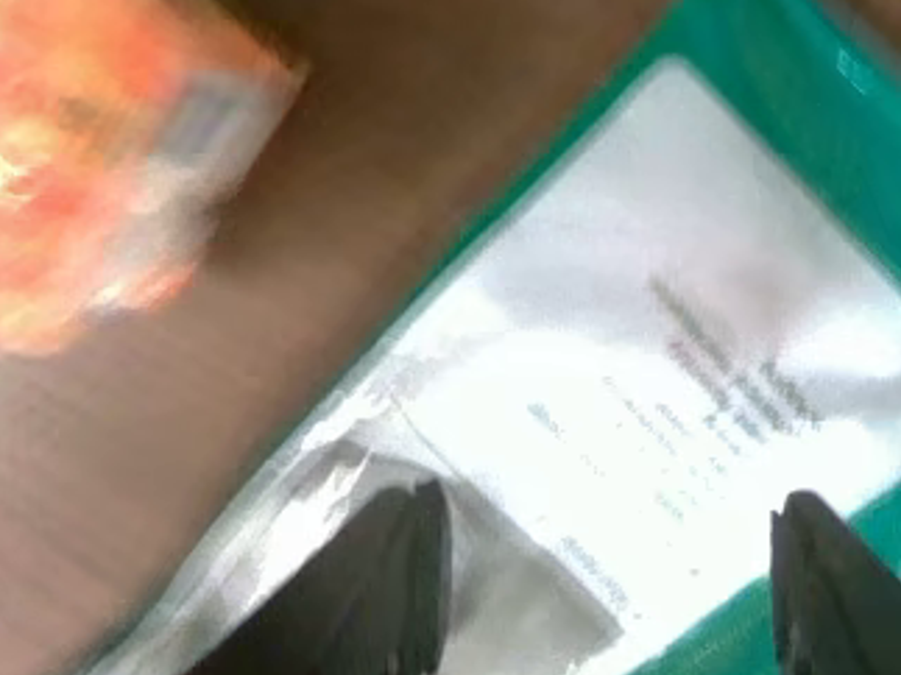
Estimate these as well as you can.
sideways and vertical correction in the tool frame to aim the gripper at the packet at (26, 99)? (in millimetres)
76 mm left / 34 mm up
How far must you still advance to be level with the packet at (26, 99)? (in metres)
0.045 m
